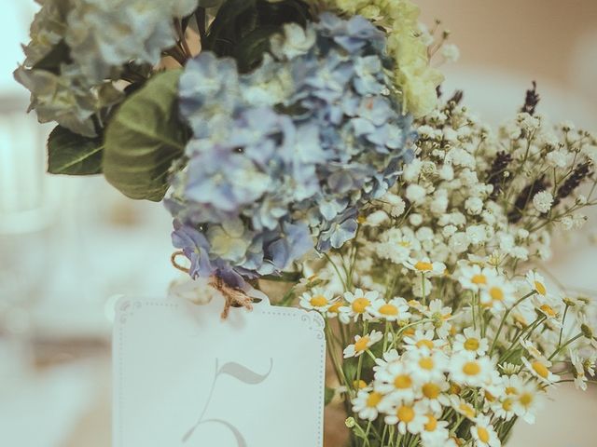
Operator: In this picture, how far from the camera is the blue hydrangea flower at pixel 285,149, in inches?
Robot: roughly 17.7 in
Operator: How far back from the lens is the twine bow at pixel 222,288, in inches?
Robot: roughly 20.9 in
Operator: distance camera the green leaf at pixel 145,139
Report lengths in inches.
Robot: roughly 18.5 in
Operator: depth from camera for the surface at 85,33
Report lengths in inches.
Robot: roughly 17.8 in
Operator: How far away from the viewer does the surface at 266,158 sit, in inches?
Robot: roughly 17.6 in
